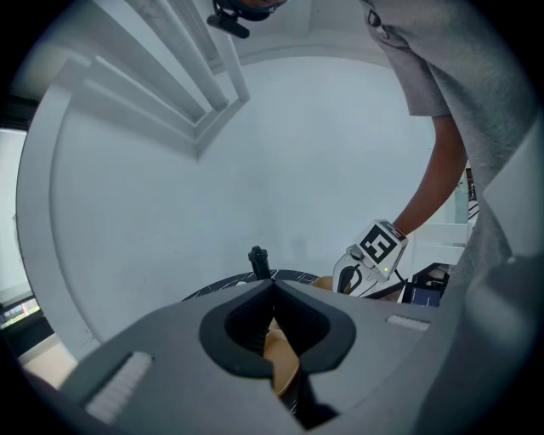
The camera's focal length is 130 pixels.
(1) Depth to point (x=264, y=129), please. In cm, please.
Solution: 85.8
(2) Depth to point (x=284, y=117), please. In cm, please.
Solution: 83.2
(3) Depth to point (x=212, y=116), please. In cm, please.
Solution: 87.9
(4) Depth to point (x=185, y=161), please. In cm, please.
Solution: 79.4
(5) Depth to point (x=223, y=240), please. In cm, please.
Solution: 99.2
